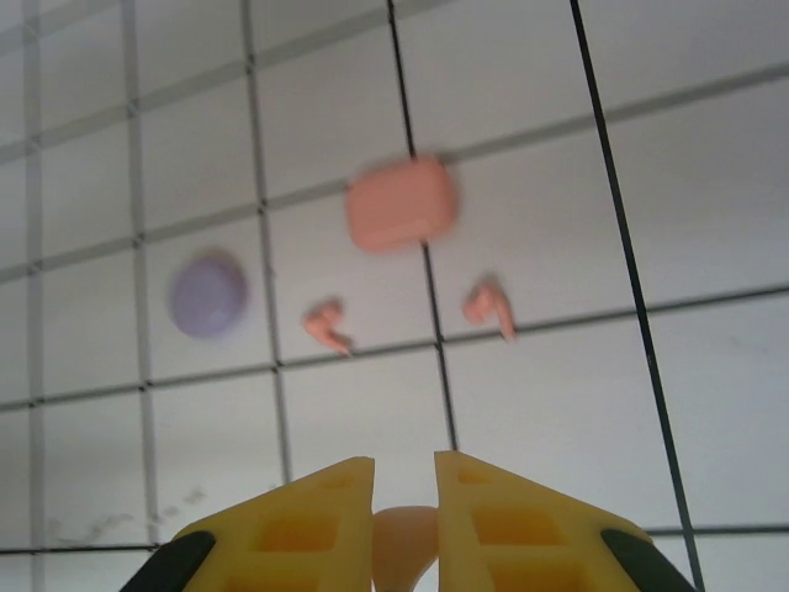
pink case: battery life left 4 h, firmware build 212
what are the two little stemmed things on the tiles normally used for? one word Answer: Listening
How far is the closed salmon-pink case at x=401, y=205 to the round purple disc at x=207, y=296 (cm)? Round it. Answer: 13 cm.
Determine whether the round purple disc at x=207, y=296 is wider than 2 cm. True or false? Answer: True.
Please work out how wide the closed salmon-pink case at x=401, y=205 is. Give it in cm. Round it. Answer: 6 cm.
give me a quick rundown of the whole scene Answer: The camera looks down at a white tiled surface with dark and grey grid lines, with yellow gripper jaws at the bottom edge. A salmon-pink rounded case sits near the centre with two matching earbuds below it, one on each side. A round purple object is off to the left, and the image is a bit blurry.
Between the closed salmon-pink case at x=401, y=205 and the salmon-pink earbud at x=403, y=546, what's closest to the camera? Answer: The salmon-pink earbud.
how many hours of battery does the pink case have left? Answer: The pink case has 4 h of battery left.
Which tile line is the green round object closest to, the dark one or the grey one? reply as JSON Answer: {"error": "the round object is purple, not green", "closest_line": "grey"}
